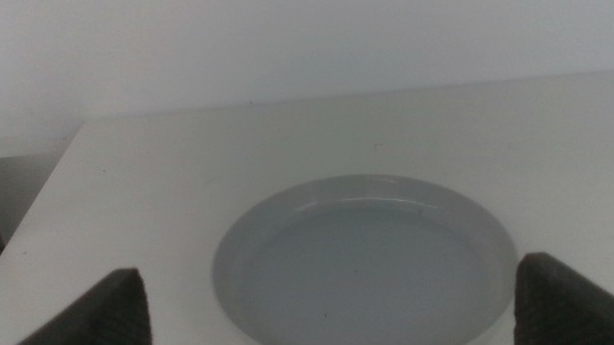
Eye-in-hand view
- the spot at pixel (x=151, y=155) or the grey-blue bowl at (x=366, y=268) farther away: the spot at pixel (x=151, y=155)
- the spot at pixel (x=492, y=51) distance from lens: 624 millimetres
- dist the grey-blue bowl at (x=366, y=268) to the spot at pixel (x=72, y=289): 191 millimetres
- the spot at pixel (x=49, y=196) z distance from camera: 511 millimetres
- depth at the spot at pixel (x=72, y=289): 399 millimetres
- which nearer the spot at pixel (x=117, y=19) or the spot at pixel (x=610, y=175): the spot at pixel (x=610, y=175)
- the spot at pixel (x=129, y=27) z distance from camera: 598 millimetres
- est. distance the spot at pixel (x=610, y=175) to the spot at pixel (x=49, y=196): 452 millimetres
